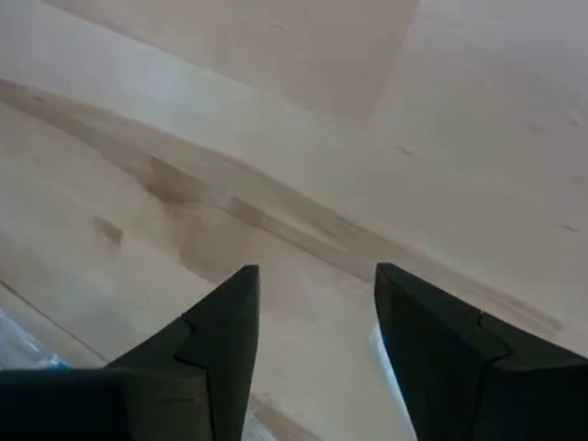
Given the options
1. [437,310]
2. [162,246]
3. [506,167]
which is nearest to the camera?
[437,310]

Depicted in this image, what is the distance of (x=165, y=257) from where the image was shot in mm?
189

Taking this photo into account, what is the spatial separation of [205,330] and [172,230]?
0.399 ft

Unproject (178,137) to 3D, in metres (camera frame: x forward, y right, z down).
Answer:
(0.169, -0.049, -0.035)

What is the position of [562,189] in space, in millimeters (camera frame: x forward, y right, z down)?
(119, 80, -9)

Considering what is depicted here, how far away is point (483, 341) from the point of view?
2.63 inches

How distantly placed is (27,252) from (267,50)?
19.2 cm

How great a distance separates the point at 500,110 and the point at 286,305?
0.107m

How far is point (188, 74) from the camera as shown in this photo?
0.159 m

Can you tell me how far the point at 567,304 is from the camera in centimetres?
12.6

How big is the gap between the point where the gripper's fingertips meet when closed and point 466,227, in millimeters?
56

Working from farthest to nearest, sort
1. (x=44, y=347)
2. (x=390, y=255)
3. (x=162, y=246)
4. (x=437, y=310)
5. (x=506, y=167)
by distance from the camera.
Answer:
(x=44, y=347)
(x=162, y=246)
(x=390, y=255)
(x=506, y=167)
(x=437, y=310)

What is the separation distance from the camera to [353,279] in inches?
6.04

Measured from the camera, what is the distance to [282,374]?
0.179 metres

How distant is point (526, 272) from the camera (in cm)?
12.9

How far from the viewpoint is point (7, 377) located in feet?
0.117

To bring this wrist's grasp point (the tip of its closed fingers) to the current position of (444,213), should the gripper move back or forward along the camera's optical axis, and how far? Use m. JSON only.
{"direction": "forward", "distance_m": 0.025}

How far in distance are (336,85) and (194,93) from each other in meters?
0.060

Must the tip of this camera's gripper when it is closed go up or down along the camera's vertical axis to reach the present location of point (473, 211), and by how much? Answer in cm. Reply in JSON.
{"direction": "up", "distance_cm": 2.1}

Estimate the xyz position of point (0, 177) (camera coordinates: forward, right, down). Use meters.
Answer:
(0.226, -0.170, -0.025)

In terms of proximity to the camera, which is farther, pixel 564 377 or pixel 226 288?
pixel 226 288

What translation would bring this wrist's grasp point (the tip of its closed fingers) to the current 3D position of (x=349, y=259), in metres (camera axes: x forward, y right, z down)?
(0.042, 0.012, -0.003)

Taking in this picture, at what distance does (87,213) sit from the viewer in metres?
0.204

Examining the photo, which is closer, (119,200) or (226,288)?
(226,288)

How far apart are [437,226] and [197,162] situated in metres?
0.099

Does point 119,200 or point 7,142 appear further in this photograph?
point 7,142

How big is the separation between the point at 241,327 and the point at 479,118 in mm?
95
